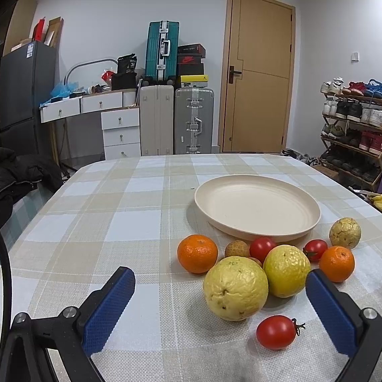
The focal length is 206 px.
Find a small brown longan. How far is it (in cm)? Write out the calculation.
Location: (237, 249)
Edge pixels: (225, 248), (249, 248)
Size in the image = 249 - 225 = 24 px
Actual size ≈ 3.0 cm
Distance from the camera = focal length · actual size / size in the image = 206 · 3.0 / 24 = 25.8 cm
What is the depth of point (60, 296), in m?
0.173
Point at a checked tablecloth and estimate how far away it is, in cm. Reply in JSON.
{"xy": [98, 213], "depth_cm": 33.6}
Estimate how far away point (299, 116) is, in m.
2.500
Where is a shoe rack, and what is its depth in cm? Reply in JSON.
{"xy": [355, 134], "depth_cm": 153.5}
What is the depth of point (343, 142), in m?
1.653
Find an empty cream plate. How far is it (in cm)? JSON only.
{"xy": [308, 204], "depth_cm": 38.0}
